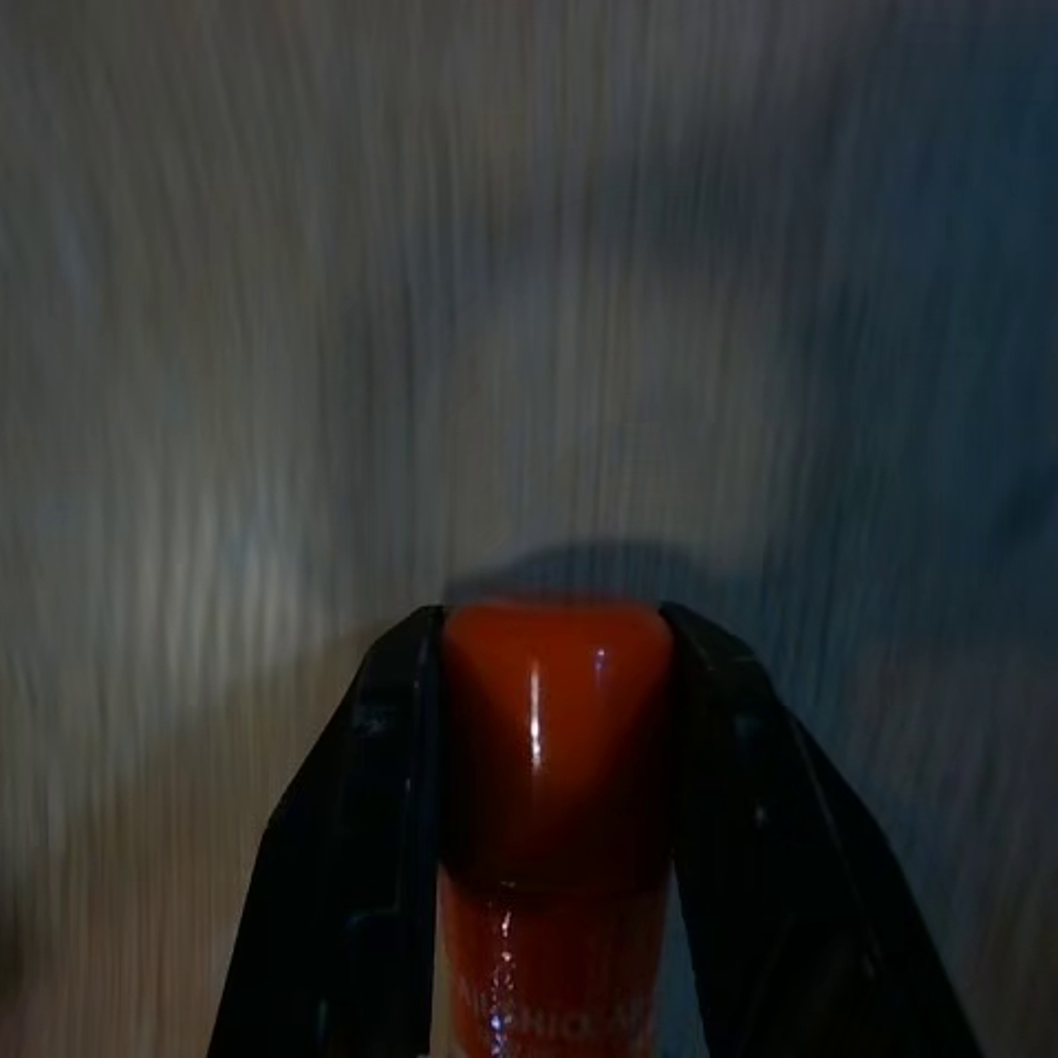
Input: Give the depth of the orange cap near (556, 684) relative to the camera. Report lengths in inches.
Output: 3.5 in
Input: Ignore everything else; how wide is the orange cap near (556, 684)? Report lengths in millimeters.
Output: 23 mm
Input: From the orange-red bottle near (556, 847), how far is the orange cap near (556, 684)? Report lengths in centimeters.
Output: 1.6 cm
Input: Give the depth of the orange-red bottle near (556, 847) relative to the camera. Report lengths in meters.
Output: 0.090 m
